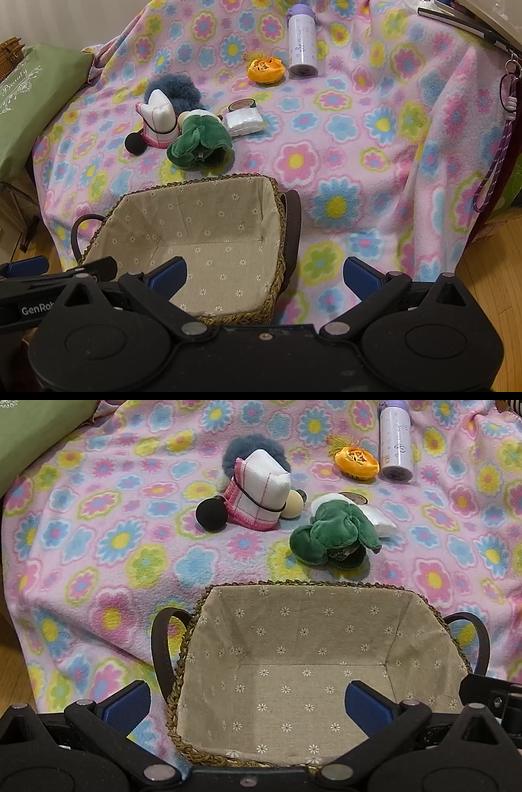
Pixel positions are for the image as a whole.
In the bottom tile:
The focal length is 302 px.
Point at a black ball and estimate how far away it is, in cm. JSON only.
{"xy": [212, 513], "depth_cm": 34.0}
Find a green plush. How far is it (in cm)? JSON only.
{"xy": [332, 533], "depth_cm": 27.1}
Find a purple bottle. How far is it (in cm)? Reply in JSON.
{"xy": [394, 445], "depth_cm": 44.2}
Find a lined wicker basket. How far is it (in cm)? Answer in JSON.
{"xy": [424, 602], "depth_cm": 27.7}
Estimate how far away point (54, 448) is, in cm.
40.7
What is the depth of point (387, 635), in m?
0.313
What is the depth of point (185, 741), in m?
0.170
